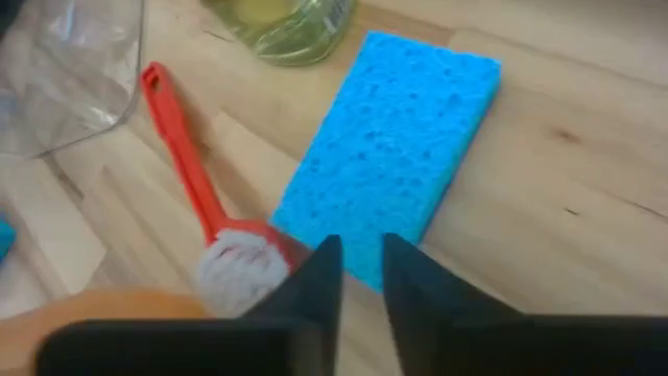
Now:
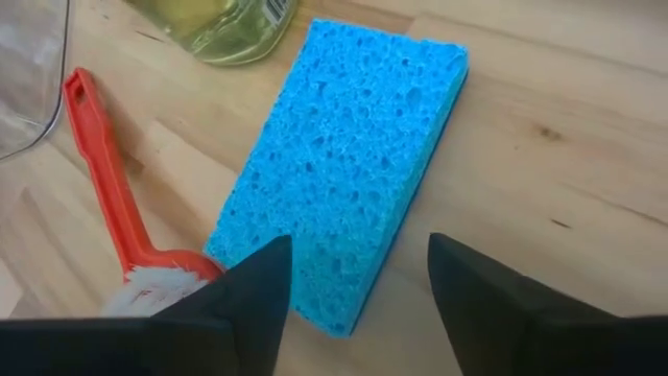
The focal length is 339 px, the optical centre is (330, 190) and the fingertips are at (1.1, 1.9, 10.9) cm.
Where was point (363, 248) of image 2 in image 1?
[406, 223]
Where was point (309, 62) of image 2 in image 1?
[364, 67]
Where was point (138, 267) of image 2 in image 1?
[224, 229]
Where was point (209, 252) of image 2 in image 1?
[274, 222]
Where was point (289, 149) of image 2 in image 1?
[345, 141]
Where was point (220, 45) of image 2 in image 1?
[281, 45]
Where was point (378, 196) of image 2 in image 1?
[420, 182]
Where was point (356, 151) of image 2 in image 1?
[402, 145]
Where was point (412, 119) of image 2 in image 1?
[451, 120]
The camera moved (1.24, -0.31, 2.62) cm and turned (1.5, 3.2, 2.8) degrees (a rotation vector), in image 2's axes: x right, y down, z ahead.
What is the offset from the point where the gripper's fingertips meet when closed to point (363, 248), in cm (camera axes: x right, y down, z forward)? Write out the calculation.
Same point in image 1: (406, 223)
Lens distortion: small
Corrected for the turn = (406, 223) rotated by (-1.5, -3.2, -2.8) degrees = (388, 228)
Disparity in x = 388 - 363 = 25 px
Pixels from centre = 388 - 330 = 58 px
Depth = (focal length × move right - pixels from centre × move ahead) / disparity = (339 × 1.24 - 58 × 2.62) / 25 = (420.36 - 151.96) / 25 = 268.4 / 25 = 10.7 cm
Right of the camera = (x - centre x) × depth / focal length = (363 - 330) × 10.7 / 339 = 1.0 cm
Down from the camera = (y - centre y) × depth / focal length = (248 - 190) × 10.7 / 339 = 1.8 cm
From the fingertips = (right, down, depth) - fingertips = (1.0, 1.8, 10.7) - (1.1, 1.9, 10.9) = (-0.1, -0.1, -0.2) cm
Between the fingers? yes
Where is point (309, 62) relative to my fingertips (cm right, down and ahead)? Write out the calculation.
Same point in image 1: (364, 67)
Lens distortion: small
Corrected for the turn = (364, 67) rotated by (-1.5, -3.2, -2.8) degrees = (339, 76)
Disparity in x = 339 - 309 = 30 px
Pixels from centre = 339 - 330 = 9 px
Depth = (focal length × move right - pixels from centre × move ahead) / disparity = (339 × 1.24 - 9 × 2.62) / 30 = (420.36 - 23.58) / 30 = 396.78 / 30 = 13.2 cm
Right of the camera = (x - centre x) × depth / focal length = (309 - 330) × 13.2 / 339 = -0.8 cm
Down from the camera = (y - centre y) × depth / focal length = (62 - 190) × 13.2 / 339 = -5.0 cm
From the fingertips = (right, down, depth) - fingertips = (-0.8, -5.0, 13.2) - (1.1, 1.9, 10.9) = (-1.9, -6.9, 2.3) cm
Between the fingers? no
